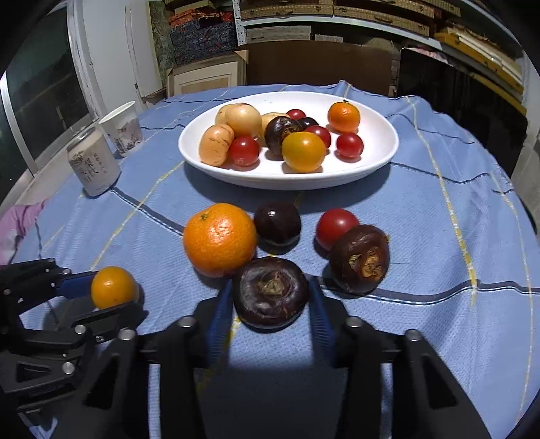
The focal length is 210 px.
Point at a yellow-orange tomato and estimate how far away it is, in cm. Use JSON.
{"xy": [113, 287], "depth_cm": 10.0}
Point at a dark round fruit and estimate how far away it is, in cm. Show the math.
Location: (277, 223)
Edge pixels: (276, 202), (279, 247)
Size in the image = sqrt((279 - 276)**2 + (247 - 202)**2) = 45 px
True size ~ 3.0 cm
Depth = focal length * true size / size in the image = 210 * 3.0 / 45 = 14.0 cm
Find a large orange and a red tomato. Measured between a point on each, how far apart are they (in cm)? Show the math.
Large orange: at (219, 239), depth ~ 10.9 cm
Red tomato: at (336, 223), depth ~ 12.5 cm
Difference in the image plane ~ 6.8 cm
Depth difference = 12.5 - 10.9 = 1.6 cm
Total distance = sqrt(difference in the image plane**2 + depth difference**2) = sqrt(6.8**2 + 1.6**2) = 7.0 cm
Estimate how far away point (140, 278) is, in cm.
13.7
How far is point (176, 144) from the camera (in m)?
0.272
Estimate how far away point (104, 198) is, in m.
0.212
